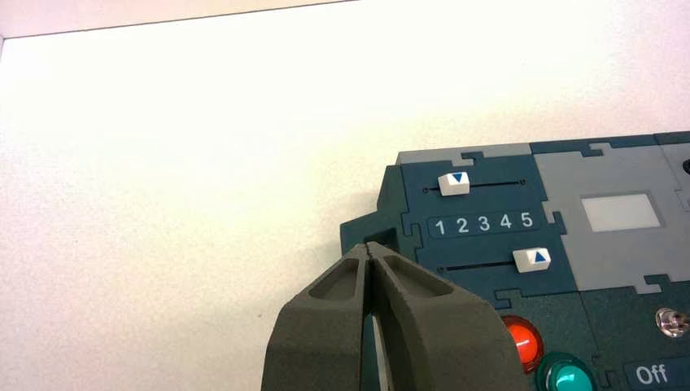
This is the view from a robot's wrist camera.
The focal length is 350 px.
Operator: For this image, determine the depth of point [633, 360].
Robot: The depth of point [633, 360] is 205 millimetres.
Operator: Tell me which of point [382, 144] and point [399, 177] is more distant from the lens.
Robot: For point [382, 144] versus point [399, 177], the deeper object is point [382, 144].
Operator: Work out how far point [364, 70] is from the camera's viewpoint.
Robot: Seen from the camera, point [364, 70] lies at a depth of 396 millimetres.
Operator: Which has more distance from the camera: point [201, 371] or point [318, 338]?
Robot: Of point [318, 338] and point [201, 371], the one farther from the camera is point [201, 371].
Operator: Estimate the camera's range to point [110, 250].
Robot: Point [110, 250] has a depth from the camera of 312 millimetres.
